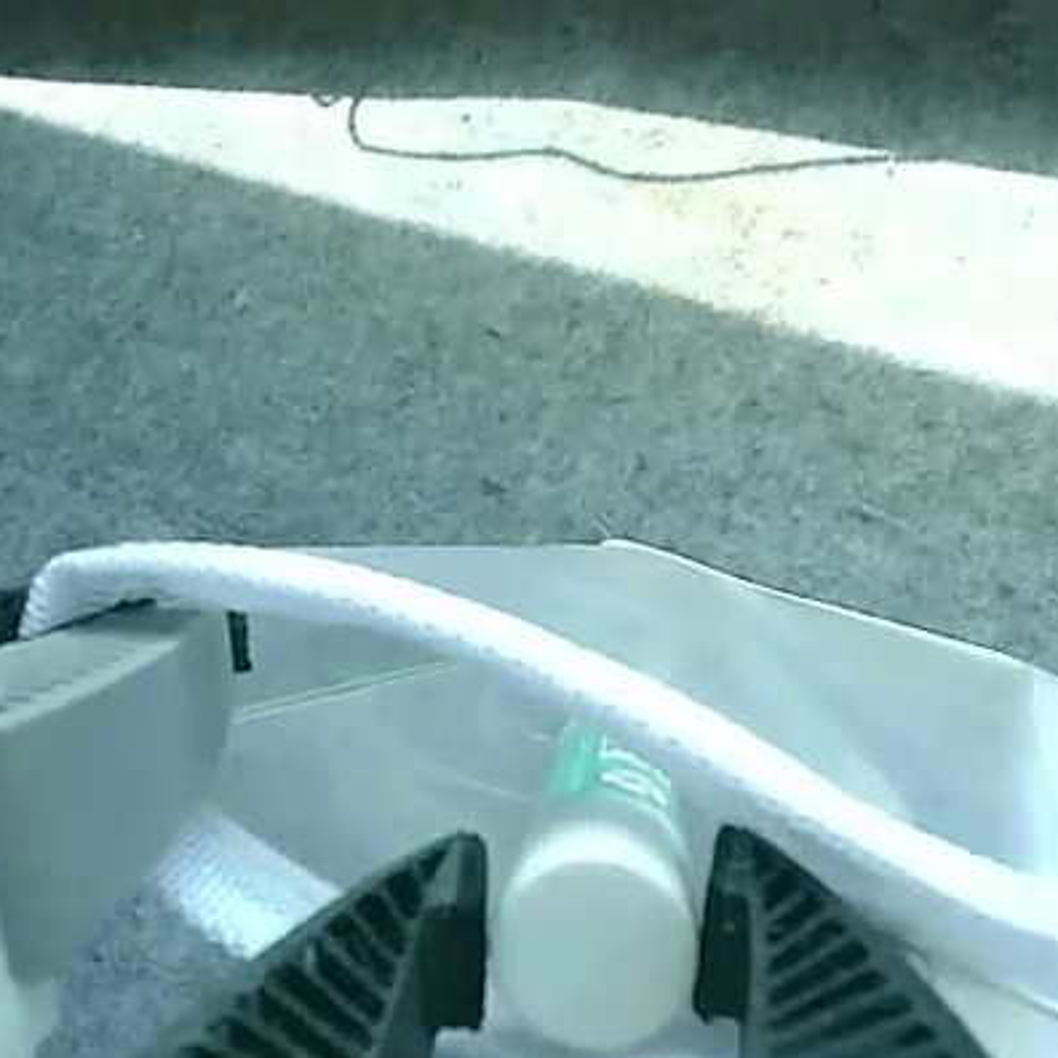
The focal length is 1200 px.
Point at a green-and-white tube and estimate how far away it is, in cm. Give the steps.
Pixel: (594, 941)
Opposite edges: (514, 868), (696, 920)
Span in the image = √((696 - 514)² + (920 - 868)²) = 189 px
Actual span ≈ 1.9 cm
Distance = focal length × actual span / span in the image = 1200 × 1.9 / 189 = 12.1 cm
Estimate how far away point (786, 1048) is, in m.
0.10
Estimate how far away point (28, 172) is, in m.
0.48
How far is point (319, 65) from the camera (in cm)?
45.1
